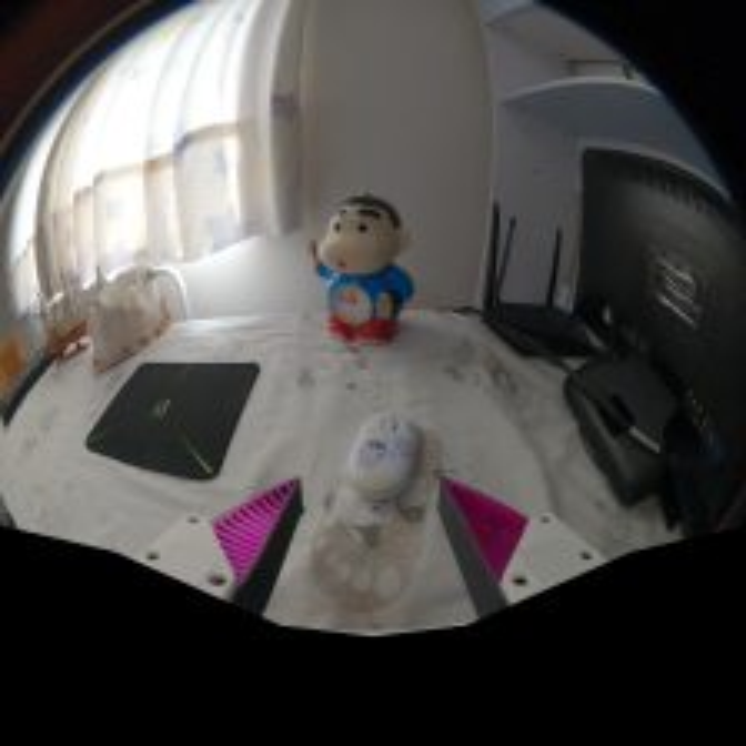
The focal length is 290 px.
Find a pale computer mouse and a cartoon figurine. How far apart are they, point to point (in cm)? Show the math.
Pale computer mouse: at (377, 471), depth ≈ 24.4 cm
Cartoon figurine: at (364, 268), depth ≈ 36.9 cm
Gap in the image plane ≈ 22.4 cm
Depth gap = 36.9 − 24.4 = 12.5 cm
Straight-line distance = √(gap in the image plane² + depth gap²) = √(22.4² + 12.5²) = 25.7 cm
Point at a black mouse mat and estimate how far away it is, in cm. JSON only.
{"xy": [181, 417], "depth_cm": 30.7}
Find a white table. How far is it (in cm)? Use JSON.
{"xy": [334, 374], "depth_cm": 38.8}
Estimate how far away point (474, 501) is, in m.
0.121
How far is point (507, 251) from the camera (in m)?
0.486
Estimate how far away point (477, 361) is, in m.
0.425
